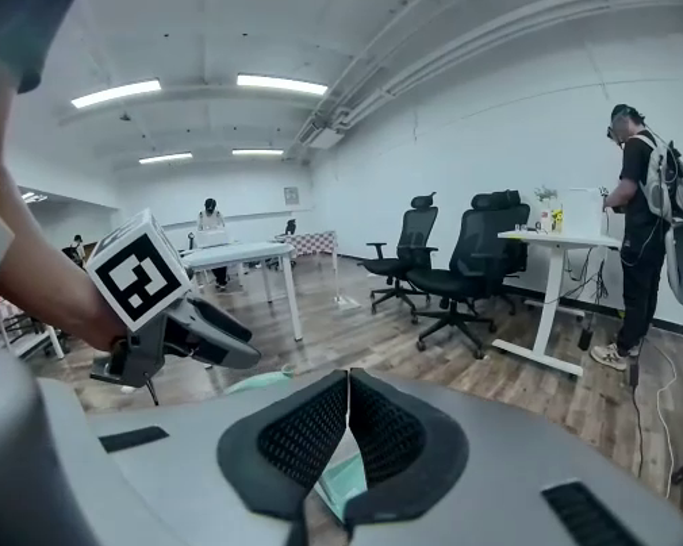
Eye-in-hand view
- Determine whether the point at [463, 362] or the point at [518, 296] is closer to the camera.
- The point at [463, 362].
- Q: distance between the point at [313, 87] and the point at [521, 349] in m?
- About 3.55 m.
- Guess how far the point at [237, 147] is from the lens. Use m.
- About 4.30 m.
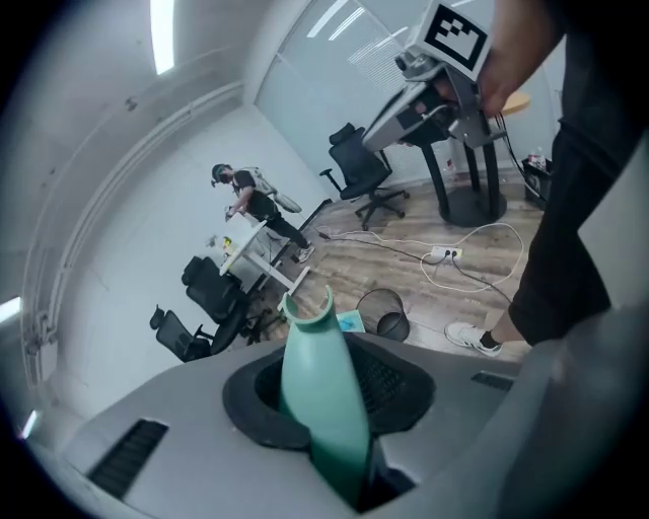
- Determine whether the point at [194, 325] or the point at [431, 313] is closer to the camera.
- The point at [431, 313].
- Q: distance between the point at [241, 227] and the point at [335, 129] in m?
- About 1.78 m.
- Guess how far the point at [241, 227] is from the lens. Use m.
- About 1.34 m.
